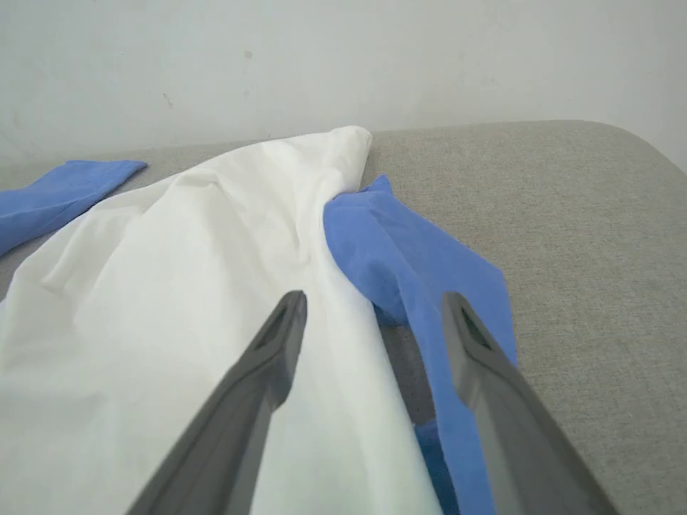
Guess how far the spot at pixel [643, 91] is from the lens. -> 18 inches
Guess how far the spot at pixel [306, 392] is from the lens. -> 6 inches
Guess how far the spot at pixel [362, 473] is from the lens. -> 6 inches
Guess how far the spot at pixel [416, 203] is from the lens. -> 11 inches
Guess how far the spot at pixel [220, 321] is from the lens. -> 7 inches
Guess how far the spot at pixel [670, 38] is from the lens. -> 16 inches
